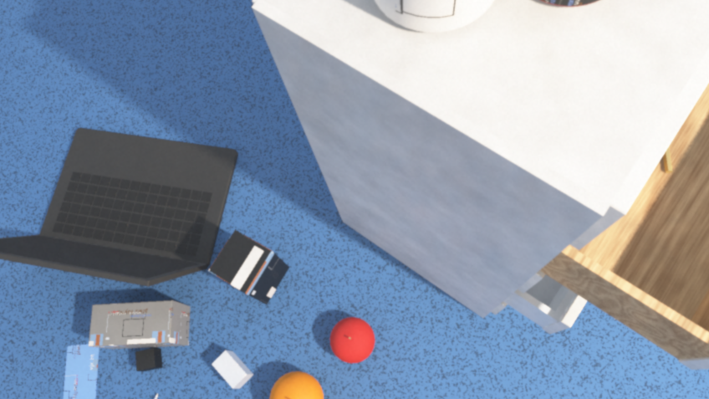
Determine whether the box at (140,324) is positioned farther from the camera than point (579,162).
A) Yes
B) No
A)
Depth order question: does point (610,274) come after the card at (81,373) going away from the camera?
A) Yes
B) No
B)
How far are the block at (232,369) and the laptop at (129,210) from each other?
A) 0.34 metres
B) 0.52 metres
A)
Need the farther of the laptop at (129,210) and point (669,156) from the camera.
A) the laptop at (129,210)
B) point (669,156)
A)
I'd like the distance from the camera to the block at (232,369).
A) 0.84 metres
B) 0.10 metres
C) 0.41 metres
D) 0.20 metres
A)
